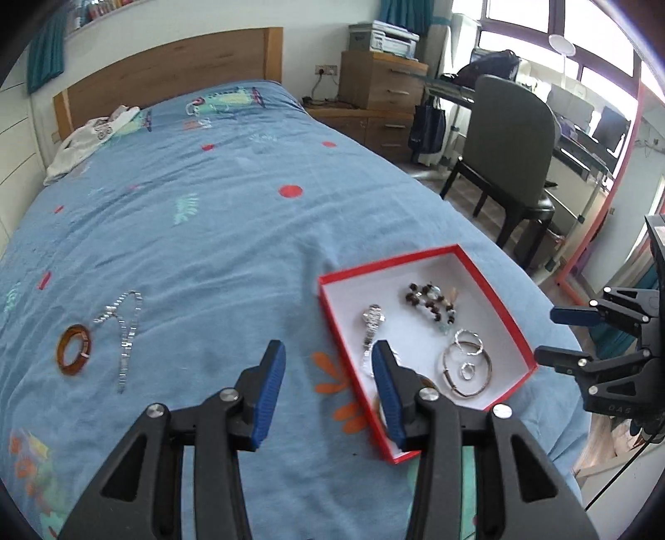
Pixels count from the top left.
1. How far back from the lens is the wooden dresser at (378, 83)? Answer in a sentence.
The wooden dresser at (378, 83) has a depth from the camera of 124.6 centimetres.
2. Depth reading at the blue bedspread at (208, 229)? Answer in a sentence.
Measured from the camera, the blue bedspread at (208, 229) is 36.9 centimetres away.
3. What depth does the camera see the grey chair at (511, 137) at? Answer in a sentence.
From the lens, the grey chair at (511, 137) is about 64.8 centimetres away.
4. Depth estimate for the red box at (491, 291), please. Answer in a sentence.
Along the camera's viewing axis, the red box at (491, 291) is 27.8 centimetres out.
